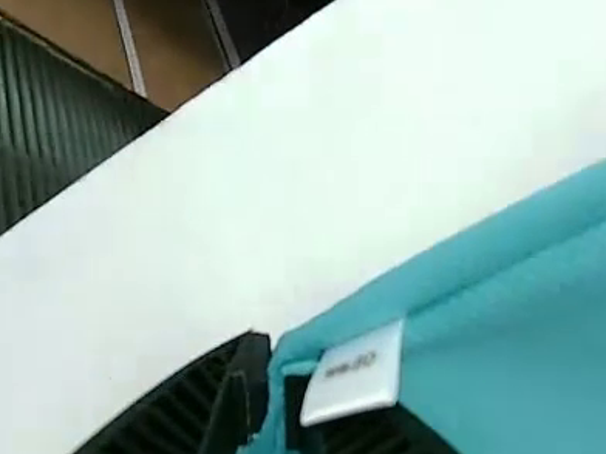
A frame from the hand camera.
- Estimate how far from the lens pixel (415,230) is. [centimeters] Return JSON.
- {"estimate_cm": 31.2}
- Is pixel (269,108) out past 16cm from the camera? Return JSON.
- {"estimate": true}
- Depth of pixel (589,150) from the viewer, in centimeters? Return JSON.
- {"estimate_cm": 28.4}
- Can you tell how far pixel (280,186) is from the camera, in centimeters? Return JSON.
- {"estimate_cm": 36.4}
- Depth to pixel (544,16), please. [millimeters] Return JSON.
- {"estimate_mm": 314}
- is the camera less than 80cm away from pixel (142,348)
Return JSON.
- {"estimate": true}
